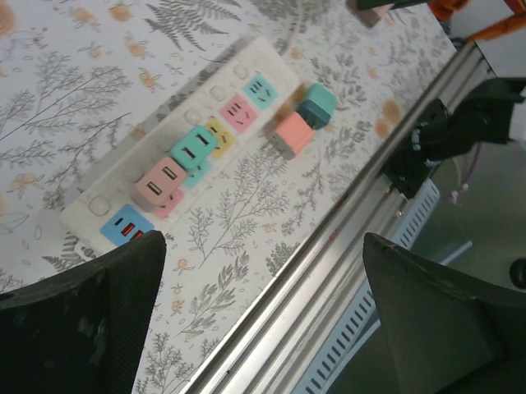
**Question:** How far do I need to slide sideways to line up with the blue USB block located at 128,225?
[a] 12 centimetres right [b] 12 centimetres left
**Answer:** [b]

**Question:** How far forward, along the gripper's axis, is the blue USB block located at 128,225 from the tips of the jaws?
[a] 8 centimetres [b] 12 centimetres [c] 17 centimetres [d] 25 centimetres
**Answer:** [a]

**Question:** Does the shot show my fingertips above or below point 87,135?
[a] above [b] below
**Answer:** [b]

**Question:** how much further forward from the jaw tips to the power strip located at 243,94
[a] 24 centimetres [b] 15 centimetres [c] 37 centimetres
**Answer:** [a]

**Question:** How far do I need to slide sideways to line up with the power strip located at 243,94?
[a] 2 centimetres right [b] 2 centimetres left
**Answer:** [b]

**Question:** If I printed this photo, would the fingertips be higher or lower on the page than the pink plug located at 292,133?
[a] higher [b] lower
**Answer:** [b]

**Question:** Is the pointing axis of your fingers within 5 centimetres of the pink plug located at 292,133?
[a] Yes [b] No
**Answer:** [b]

